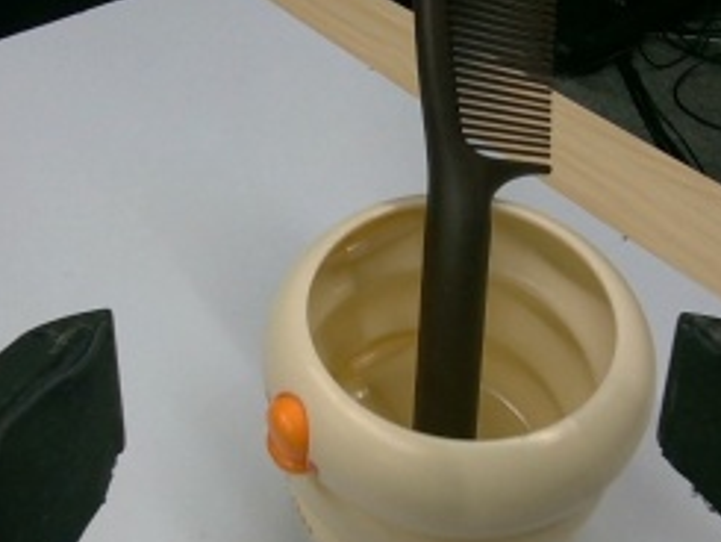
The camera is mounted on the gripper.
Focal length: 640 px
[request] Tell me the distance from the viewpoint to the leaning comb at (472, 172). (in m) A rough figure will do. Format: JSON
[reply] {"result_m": 0.17}
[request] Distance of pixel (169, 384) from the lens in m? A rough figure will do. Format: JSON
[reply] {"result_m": 0.26}
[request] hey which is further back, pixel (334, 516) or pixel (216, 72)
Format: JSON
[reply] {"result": "pixel (216, 72)"}
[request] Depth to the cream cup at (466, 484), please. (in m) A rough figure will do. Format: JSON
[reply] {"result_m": 0.14}
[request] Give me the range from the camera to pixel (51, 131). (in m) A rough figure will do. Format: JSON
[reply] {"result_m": 0.39}
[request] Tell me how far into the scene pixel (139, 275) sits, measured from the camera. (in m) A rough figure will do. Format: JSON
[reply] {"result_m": 0.31}
